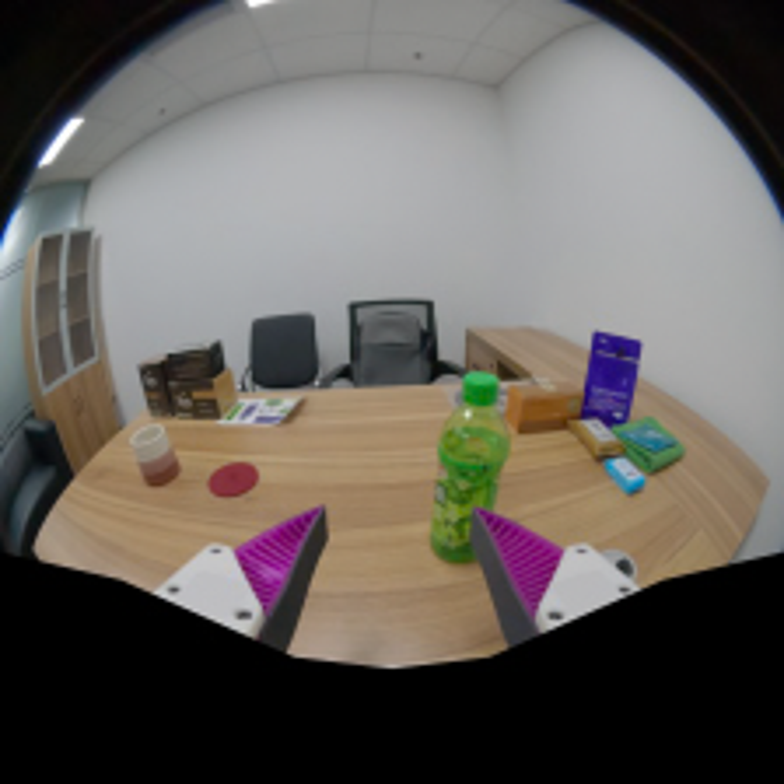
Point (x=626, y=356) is fifteen centimetres above the table.
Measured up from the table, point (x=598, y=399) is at five centimetres.
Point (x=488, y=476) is thirteen centimetres above the table.
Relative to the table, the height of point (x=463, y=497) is ten centimetres.
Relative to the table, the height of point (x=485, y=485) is twelve centimetres.
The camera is twenty-eight centimetres above the table.
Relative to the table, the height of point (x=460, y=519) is eight centimetres.
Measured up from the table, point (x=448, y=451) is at fifteen centimetres.
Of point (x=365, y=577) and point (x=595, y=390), point (x=595, y=390) is higher.
